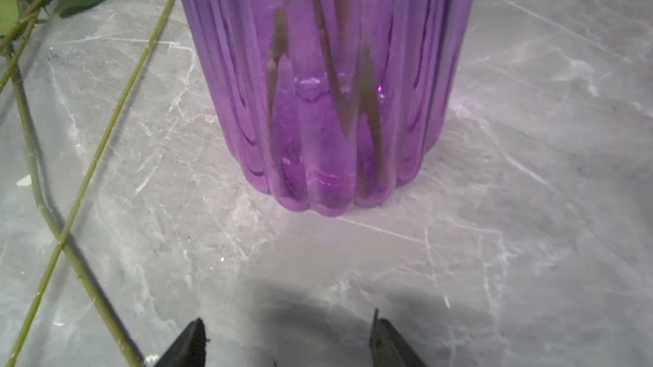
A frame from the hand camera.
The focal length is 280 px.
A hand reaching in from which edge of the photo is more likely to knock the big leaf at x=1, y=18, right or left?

Left.

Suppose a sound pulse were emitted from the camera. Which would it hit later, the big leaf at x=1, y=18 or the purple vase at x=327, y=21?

The big leaf.

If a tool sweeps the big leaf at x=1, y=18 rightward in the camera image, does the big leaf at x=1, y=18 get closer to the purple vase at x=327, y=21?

Yes.

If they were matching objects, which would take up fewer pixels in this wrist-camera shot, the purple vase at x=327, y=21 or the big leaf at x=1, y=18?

The big leaf.

